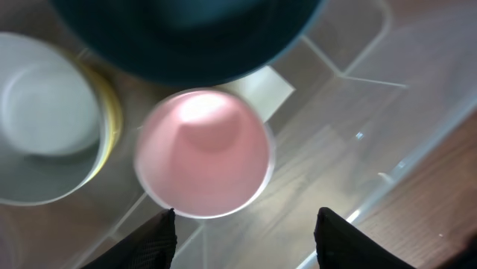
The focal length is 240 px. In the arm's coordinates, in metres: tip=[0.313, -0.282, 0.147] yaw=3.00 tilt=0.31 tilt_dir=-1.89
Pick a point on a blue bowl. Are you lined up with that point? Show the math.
Blue bowl: at (189, 43)
Spot straight below the gripper: (231, 155)
Gap right in the picture ≈ -0.035 m
Gap up in the picture ≈ 0.092 m
Picture right, in the arm's axes = (cos(yaw), sin(yaw)) = (cos(3.00), sin(3.00)) = (-0.990, 0.141)
Picture up, in the arm's axes = (-sin(yaw), cos(yaw)) = (-0.141, -0.990)
Move = gap right · picture right + gap up · picture up = -0.035 · (-0.990, 0.141) + 0.092 · (-0.141, -0.990) = (0.022, -0.096) m
New position = tip + move = (0.313, -0.282) + (0.022, -0.096) = (0.335, -0.378) m
Distance to move = √(0.022² + (-0.096)²) = 0.098 m
Lined up (within 0.02 m)? 0.098 ≥ 0.02, so no
